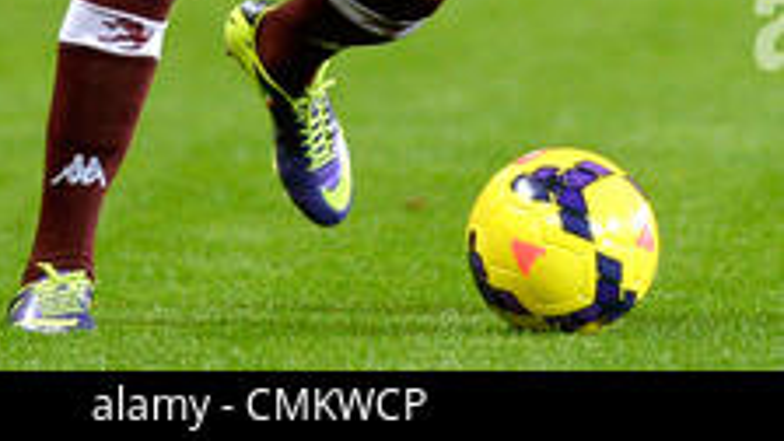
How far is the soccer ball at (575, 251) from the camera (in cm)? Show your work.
Edge pixels: (466, 240), (660, 240)
Real size ~ 30.9 cm
Size in pixels = 660 - 466 = 194 px
Focal length ~ 6470 px
Distance = focal length * real size / size in pixels = 6470 * 30.9 / 194 = 1030.5 cm
